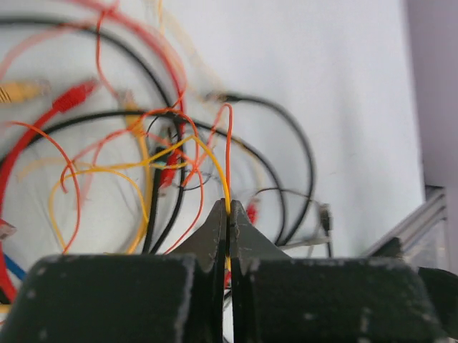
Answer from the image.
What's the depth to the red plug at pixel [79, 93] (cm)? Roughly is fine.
23

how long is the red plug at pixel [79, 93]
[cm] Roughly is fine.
4

